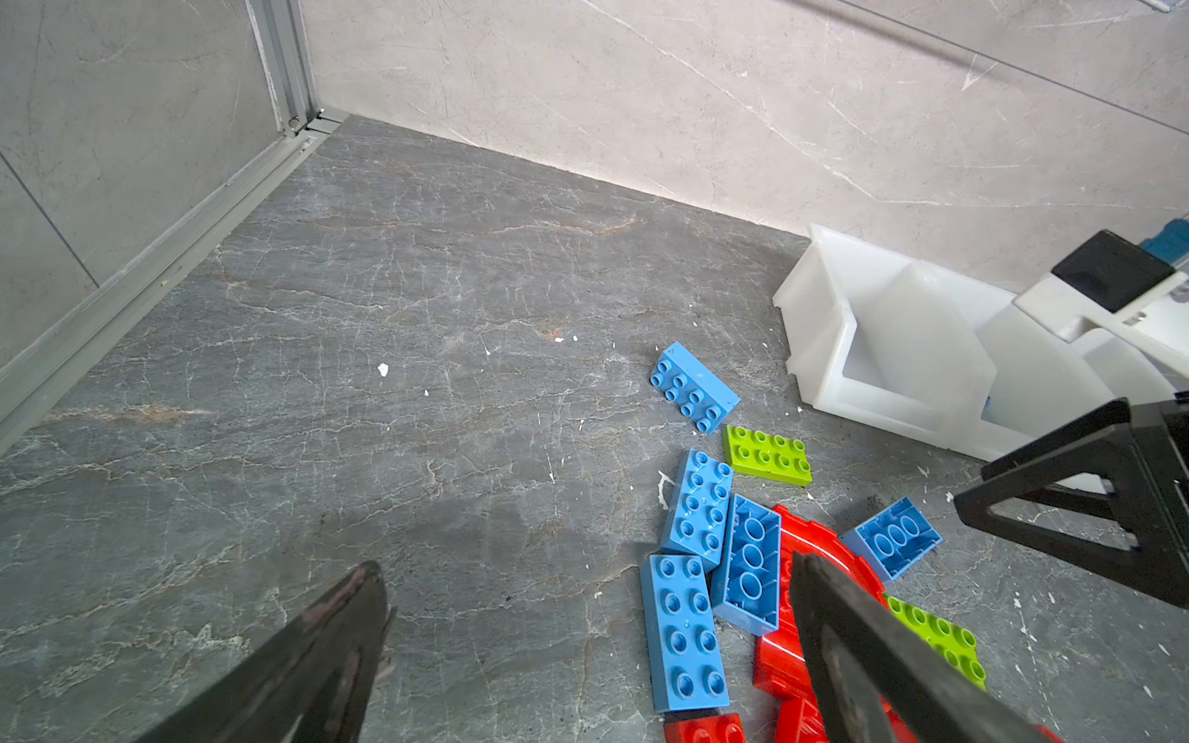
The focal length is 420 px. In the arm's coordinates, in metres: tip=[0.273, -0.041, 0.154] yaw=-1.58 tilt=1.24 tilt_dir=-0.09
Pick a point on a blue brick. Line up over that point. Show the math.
Blue brick: at (679, 620)
Where the gripper would land: (520, 693)
Offset right in the image ~ 0.077 m
Offset up in the image ~ 0.027 m
Image right, in the arm's axes = (cos(yaw), sin(yaw)) = (cos(-1.58), sin(-1.58)) = (-0.009, -1.000)
Image up, in the arm's axes = (-sin(yaw), cos(yaw)) = (1.000, -0.009)
Move = offset right * image right + offset up * image up = 0.077 * (-0.009, -1.000) + 0.027 * (1.000, -0.009) = (0.026, -0.077) m
New position = tip + move = (0.273, -0.041) + (0.026, -0.077) = (0.299, -0.118) m
Distance to move = sqrt(0.026**2 + (-0.077)**2) = 0.081 m
Lined up before moving (within 0.02 m)? 0.081 >= 0.02, so no
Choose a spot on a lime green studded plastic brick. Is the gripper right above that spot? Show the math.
Lime green studded plastic brick: at (762, 455)
Where the gripper would land: (520, 693)
Offset right in the image ~ 0.162 m
Offset up in the image ~ 0.132 m
Image right, in the arm's axes = (cos(yaw), sin(yaw)) = (cos(-1.58), sin(-1.58)) = (-0.009, -1.000)
Image up, in the arm's axes = (-sin(yaw), cos(yaw)) = (1.000, -0.009)
Move = offset right * image right + offset up * image up = 0.162 * (-0.009, -1.000) + 0.132 * (1.000, -0.009) = (0.131, -0.163) m
New position = tip + move = (0.273, -0.041) + (0.131, -0.163) = (0.404, -0.204) m
Distance to move = sqrt(0.131**2 + (-0.163)**2) = 0.209 m
Lined up (within 0.02 m)? 0.209 >= 0.02, so no
